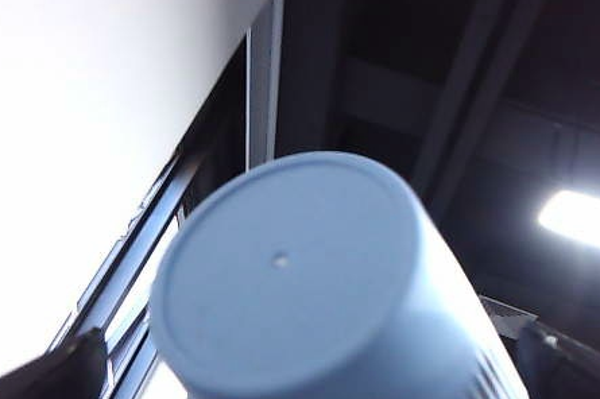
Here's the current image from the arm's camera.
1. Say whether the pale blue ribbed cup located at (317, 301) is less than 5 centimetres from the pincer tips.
yes
